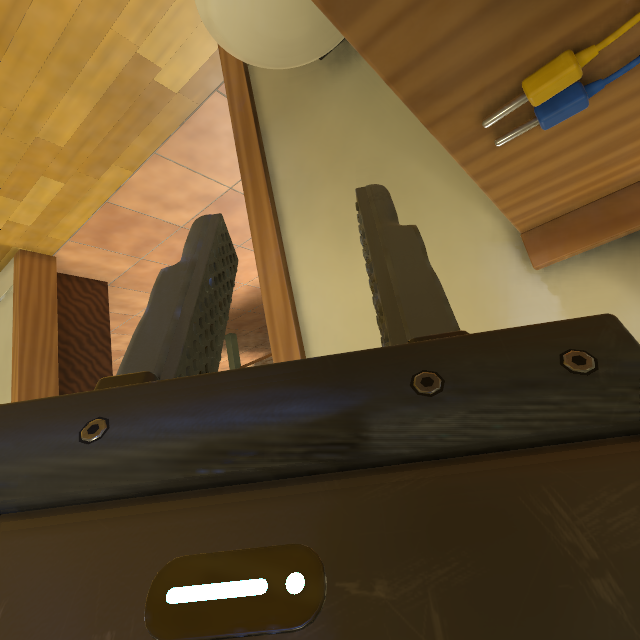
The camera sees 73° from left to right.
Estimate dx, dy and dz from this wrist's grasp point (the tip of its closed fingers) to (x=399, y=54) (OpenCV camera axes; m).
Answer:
(0.052, -0.112, 0.084)

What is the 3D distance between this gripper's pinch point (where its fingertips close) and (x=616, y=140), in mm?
347

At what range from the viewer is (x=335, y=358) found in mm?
67

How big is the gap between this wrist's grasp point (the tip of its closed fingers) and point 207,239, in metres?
0.03

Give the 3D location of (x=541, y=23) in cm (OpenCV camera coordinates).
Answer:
(12.0, -16.1, 23.3)

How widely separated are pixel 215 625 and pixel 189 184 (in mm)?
1581

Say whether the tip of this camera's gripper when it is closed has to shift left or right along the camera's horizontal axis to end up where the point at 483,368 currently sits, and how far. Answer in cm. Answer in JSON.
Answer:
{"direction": "right", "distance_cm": 3.2}

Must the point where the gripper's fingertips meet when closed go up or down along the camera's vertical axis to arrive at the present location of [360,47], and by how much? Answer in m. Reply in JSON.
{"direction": "up", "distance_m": 0.110}

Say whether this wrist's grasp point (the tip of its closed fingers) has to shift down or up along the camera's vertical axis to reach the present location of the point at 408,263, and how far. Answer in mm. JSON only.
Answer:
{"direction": "down", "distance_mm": 19}

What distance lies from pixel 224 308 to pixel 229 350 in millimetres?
2975

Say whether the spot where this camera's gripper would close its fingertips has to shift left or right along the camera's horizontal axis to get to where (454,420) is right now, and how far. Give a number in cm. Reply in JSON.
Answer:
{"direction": "right", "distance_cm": 2.7}

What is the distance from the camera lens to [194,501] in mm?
53

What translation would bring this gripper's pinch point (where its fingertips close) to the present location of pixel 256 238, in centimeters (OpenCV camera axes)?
(-10.9, -11.9, 64.8)

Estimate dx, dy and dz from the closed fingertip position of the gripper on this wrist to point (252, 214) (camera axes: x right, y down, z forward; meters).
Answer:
(-0.119, -0.168, 0.663)

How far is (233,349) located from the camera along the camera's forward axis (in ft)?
9.92

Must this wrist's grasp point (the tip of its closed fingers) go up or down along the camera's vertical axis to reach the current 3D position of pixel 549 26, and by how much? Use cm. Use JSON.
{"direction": "up", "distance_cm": 12.9}

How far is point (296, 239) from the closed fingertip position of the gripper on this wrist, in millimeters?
614

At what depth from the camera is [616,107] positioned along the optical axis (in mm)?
314

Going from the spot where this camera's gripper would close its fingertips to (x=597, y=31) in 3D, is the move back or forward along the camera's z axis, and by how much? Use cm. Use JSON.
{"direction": "forward", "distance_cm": 9.7}

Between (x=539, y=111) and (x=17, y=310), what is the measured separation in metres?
1.78
